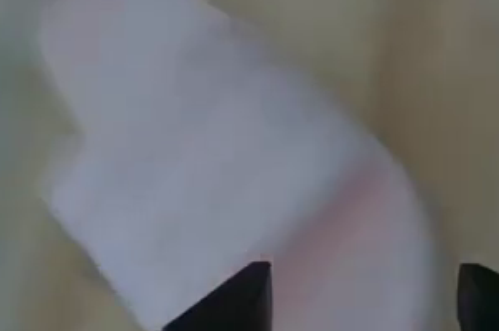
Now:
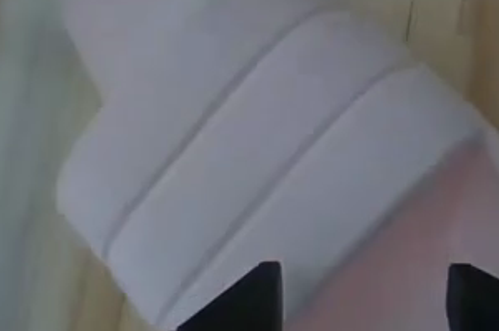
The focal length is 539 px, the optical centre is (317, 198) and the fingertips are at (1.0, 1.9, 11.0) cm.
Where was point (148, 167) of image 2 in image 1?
[129, 177]
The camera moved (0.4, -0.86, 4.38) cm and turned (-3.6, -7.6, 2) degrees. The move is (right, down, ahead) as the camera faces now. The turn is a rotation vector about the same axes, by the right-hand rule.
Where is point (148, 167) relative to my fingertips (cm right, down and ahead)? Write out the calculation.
Match in image 1: (129, 177)
Lens distortion: small
Without the rotation = (129, 177) rotated by (3.6, 7.6, -2) degrees = (204, 149)
Disparity in x = 204 - 148 = 56 px
Pixels from centre = 204 - 317 = -113 px
Depth = (focal length · move right - pixels from centre · move ahead) / disparity = (539 · 0.4 - (-113) · 4.38) / 56 = (215.6 - (-494.94)) / 56 = 710.54 / 56 = 12.7 cm
Right of the camera = (x - centre x) · depth / focal length = (148 - 317) · 12.7 / 539 = -4.0 cm
Down from the camera = (y - centre y) · depth / focal length = (167 - 198) · 12.7 / 539 = -0.7 cm
From the fingertips = (right, down, depth) - fingertips = (-4.0, -0.7, 12.7) - (1.0, 1.9, 11.0) = (-5.0, -2.6, 1.7) cm
Would closing now pinch that exact spot? no
